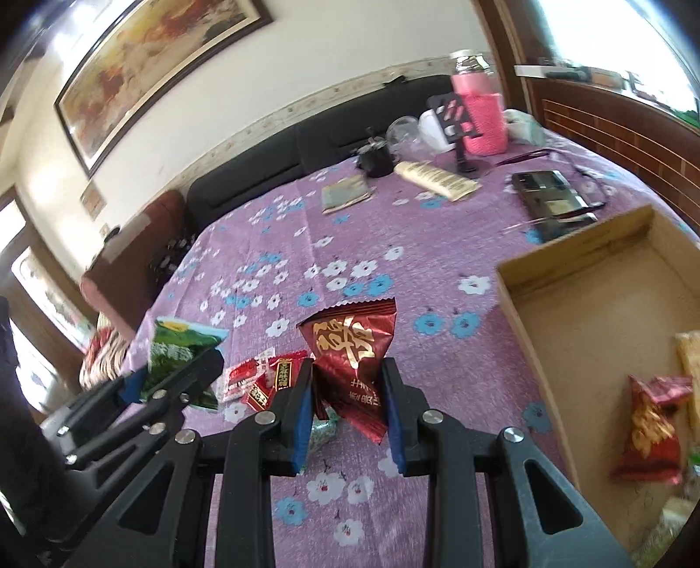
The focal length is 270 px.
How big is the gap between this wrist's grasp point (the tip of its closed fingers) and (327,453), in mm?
75

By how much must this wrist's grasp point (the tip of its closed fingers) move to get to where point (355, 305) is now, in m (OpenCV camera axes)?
(0.002, -0.032, 0.002)

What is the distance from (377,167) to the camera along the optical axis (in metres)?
0.432

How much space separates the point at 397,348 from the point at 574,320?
13.7 cm

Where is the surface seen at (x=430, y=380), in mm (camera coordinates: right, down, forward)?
(55, 56, 167)

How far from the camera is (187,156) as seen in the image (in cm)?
140.8

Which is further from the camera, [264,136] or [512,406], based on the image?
[264,136]

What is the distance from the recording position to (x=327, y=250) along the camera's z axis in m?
0.325

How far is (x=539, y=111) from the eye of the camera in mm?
821

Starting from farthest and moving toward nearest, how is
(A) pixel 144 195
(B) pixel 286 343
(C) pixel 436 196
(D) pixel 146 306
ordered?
(A) pixel 144 195, (D) pixel 146 306, (C) pixel 436 196, (B) pixel 286 343

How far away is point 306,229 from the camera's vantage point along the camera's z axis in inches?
15.45

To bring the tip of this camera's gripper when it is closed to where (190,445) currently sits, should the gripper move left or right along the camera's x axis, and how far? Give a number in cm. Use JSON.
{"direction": "left", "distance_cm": 4.8}

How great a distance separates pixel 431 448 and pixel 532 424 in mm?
101

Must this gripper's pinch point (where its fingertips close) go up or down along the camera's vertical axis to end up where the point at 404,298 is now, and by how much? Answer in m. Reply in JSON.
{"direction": "up", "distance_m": 0.034}

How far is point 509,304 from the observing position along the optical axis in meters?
0.141

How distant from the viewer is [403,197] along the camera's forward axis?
13.91 inches

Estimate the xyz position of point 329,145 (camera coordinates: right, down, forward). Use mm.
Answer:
(-98, -776, 1235)

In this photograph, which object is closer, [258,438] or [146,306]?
[258,438]

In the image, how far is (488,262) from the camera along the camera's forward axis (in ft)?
0.708

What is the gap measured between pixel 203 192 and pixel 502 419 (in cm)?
176.9

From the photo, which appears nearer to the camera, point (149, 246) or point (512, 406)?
point (512, 406)

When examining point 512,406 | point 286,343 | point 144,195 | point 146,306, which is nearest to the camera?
point 512,406

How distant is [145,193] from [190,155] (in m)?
0.527

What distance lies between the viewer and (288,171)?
1.330m

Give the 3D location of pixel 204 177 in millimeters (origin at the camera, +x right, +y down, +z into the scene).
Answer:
(-924, -756, 1421)

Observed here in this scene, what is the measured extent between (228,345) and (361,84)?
5.279 ft

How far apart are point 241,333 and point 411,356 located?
0.191 meters
